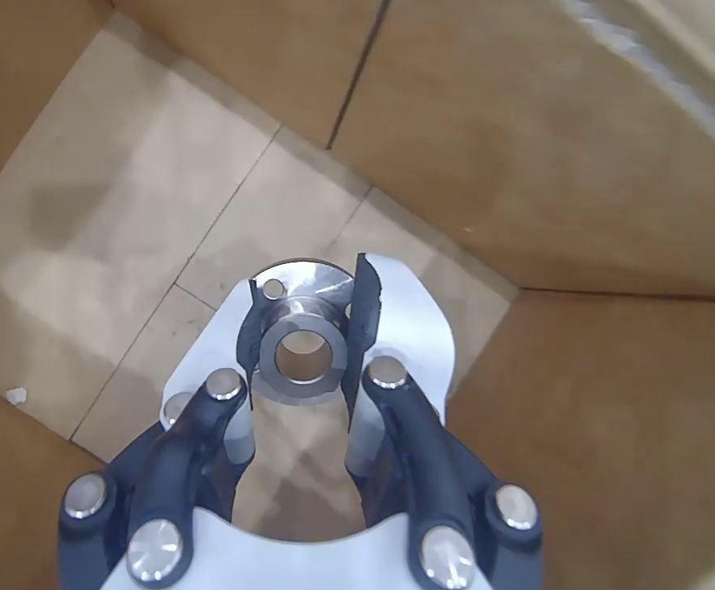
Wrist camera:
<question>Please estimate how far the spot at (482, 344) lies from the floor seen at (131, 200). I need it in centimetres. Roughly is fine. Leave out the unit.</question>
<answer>22</answer>
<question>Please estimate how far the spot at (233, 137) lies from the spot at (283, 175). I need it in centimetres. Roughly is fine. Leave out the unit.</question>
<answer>4</answer>
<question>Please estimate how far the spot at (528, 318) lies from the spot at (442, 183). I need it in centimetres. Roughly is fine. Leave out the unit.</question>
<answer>10</answer>
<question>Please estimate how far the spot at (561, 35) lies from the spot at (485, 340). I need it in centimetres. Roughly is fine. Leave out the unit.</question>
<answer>18</answer>
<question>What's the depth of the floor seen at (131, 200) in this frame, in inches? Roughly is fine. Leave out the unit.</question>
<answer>8</answer>
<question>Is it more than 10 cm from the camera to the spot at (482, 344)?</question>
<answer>Yes</answer>
